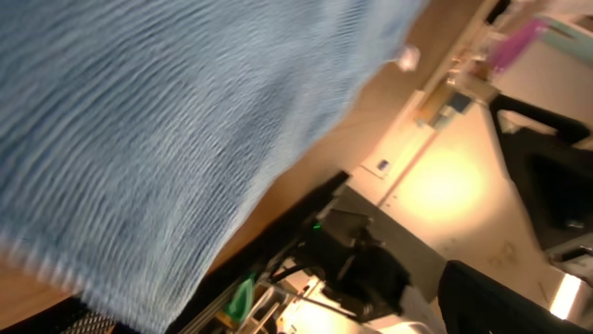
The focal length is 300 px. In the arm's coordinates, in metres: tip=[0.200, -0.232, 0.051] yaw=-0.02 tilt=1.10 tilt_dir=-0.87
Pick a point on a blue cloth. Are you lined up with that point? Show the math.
Blue cloth: pixel (171, 96)
Spot straight below the gripper: (155, 156)
Gap right in the image ≈ 0.018 m
Gap up in the image ≈ 0.017 m
Image right, in the arm's axes = (cos(yaw), sin(yaw)) = (cos(-0.02), sin(-0.02)) = (1.000, -0.020)
Image up, in the arm's axes = (-sin(yaw), cos(yaw)) = (0.020, 1.000)
Move = gap right × image right + gap up × image up = 0.018 × (1.000, -0.020) + 0.017 × (0.020, 1.000) = (0.018, 0.017) m
New position = tip + move = (0.200, -0.232) + (0.018, 0.017) = (0.218, -0.215) m
Distance to move = √(0.018² + 0.017²) = 0.025 m
Lined up (within 0.02 m)? 0.025 ≥ 0.02, so no
